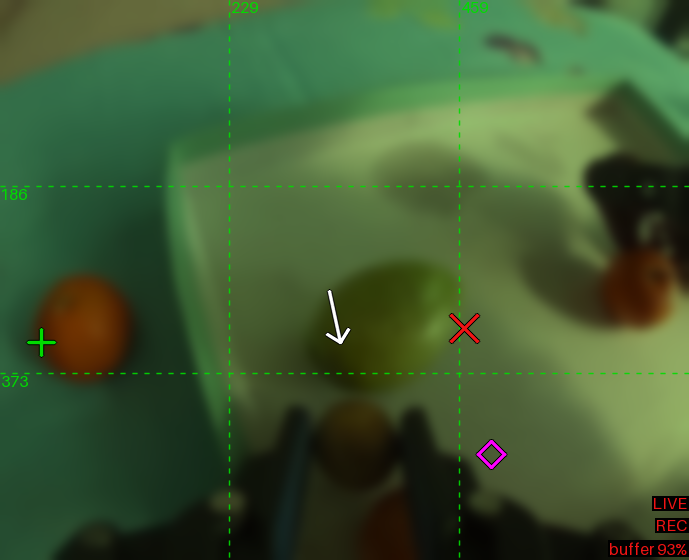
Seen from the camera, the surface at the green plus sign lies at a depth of 12 centimeters.
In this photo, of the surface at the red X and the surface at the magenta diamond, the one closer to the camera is the surface at the magenta diamond.
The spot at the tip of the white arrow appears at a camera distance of 12 centimeters.
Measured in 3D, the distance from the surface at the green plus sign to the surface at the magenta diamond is 16 centimeters.
